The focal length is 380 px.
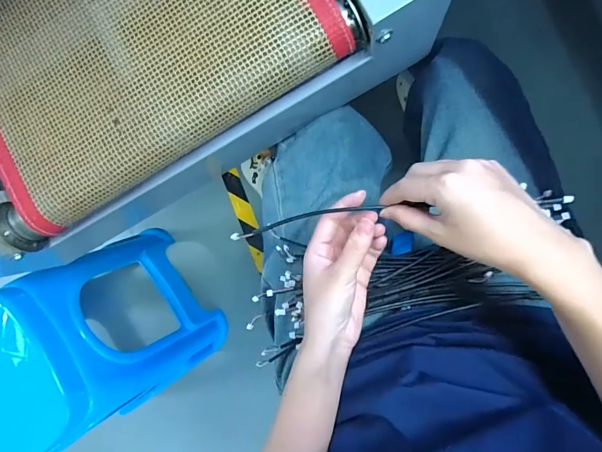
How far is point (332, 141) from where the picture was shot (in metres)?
0.496

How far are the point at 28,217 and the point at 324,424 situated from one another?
369 millimetres

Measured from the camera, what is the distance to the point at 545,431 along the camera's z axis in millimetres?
264

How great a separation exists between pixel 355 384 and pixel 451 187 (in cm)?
19.4

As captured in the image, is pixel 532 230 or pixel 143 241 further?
pixel 143 241

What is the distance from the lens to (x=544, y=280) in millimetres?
250

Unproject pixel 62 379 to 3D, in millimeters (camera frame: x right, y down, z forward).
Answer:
(-377, 241, 620)

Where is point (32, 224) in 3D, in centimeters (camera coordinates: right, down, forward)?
(-29.3, -0.2, 41.8)

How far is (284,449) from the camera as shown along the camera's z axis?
328 mm

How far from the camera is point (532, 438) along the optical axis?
0.854 ft

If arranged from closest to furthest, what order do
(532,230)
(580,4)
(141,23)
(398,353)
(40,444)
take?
1. (532,230)
2. (398,353)
3. (141,23)
4. (40,444)
5. (580,4)

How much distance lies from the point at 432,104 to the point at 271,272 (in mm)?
284

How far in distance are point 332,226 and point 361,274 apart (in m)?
0.051

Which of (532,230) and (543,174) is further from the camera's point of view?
(543,174)

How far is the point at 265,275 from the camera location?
47.3cm

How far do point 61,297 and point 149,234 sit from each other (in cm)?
33.0

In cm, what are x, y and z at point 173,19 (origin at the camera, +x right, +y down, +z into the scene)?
(-13.0, -21.0, 38.0)

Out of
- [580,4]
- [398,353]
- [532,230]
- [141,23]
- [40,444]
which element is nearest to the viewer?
[532,230]

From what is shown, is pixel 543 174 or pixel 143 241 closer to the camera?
pixel 543 174

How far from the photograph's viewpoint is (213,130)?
0.396m

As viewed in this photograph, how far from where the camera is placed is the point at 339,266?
312 millimetres

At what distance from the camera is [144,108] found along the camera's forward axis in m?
0.389

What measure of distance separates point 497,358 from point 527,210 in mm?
153
